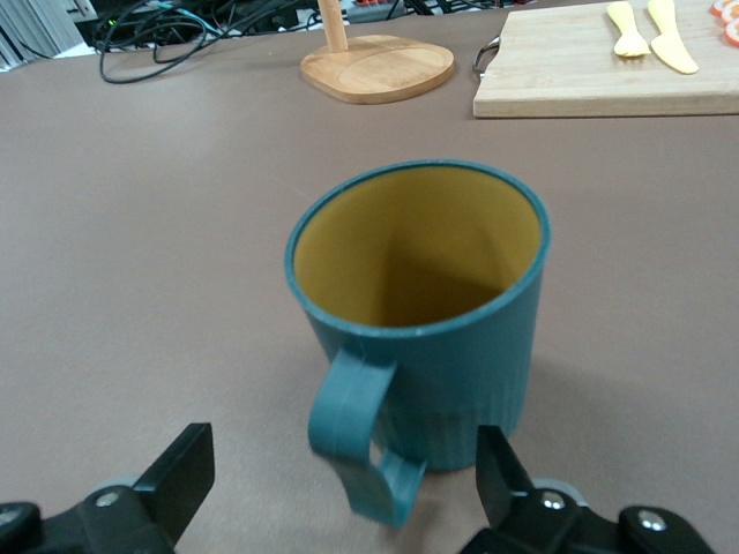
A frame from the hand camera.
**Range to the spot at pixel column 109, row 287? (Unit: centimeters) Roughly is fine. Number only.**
31

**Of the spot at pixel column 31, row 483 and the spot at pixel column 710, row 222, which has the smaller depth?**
spot at pixel column 31, row 483

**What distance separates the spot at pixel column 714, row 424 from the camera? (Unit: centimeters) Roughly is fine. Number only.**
17

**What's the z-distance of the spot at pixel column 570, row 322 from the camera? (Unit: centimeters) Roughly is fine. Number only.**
22

